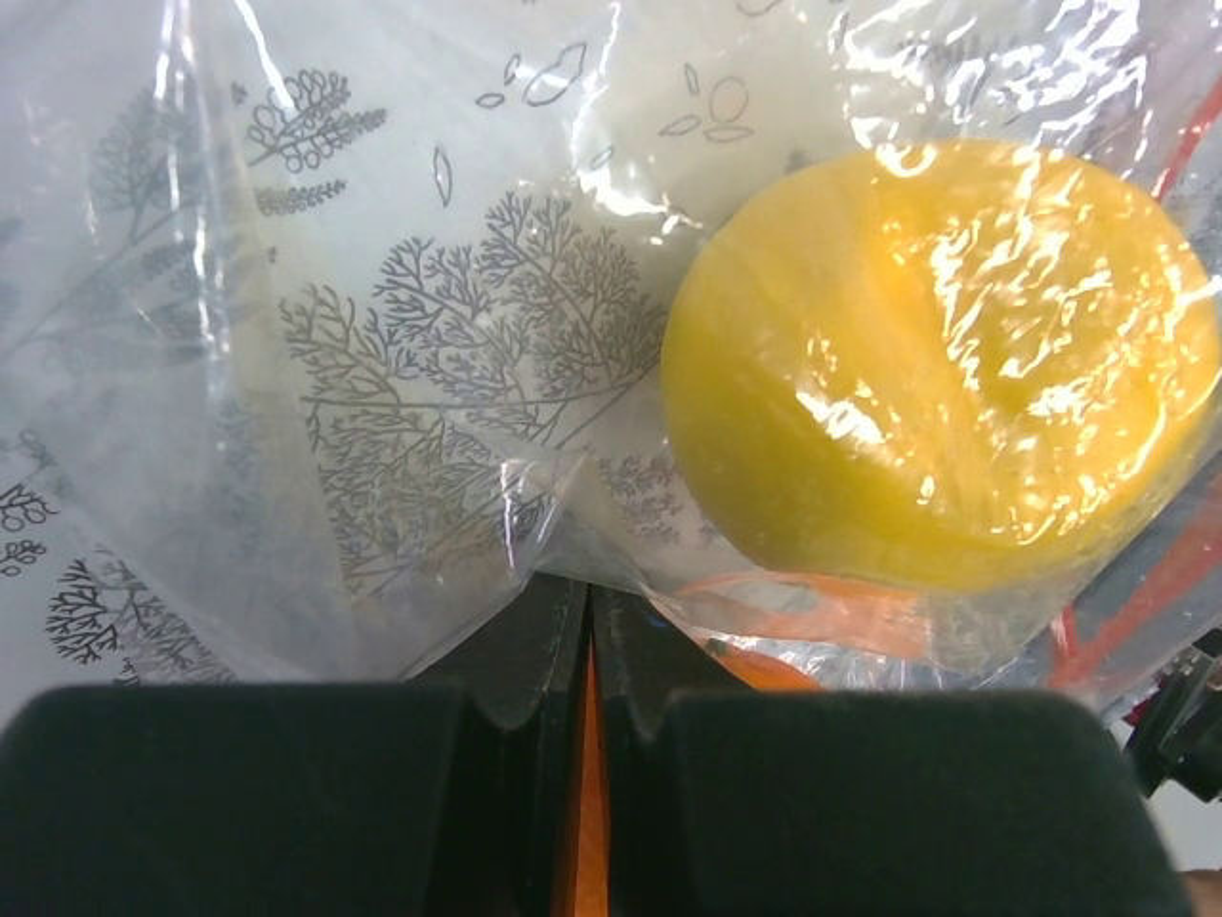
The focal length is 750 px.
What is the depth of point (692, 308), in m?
0.102
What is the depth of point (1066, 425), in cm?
9.5
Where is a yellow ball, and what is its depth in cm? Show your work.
Pixel: (940, 354)
Edge pixels: (940, 142), (940, 589)
Size in pixels = 589 - 142 = 447 px
Physical size ≈ 5.9 cm
Distance from the camera = focal length * physical size / size in pixels = 750 * 5.9 / 447 = 9.9 cm
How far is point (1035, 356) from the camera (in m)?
0.095
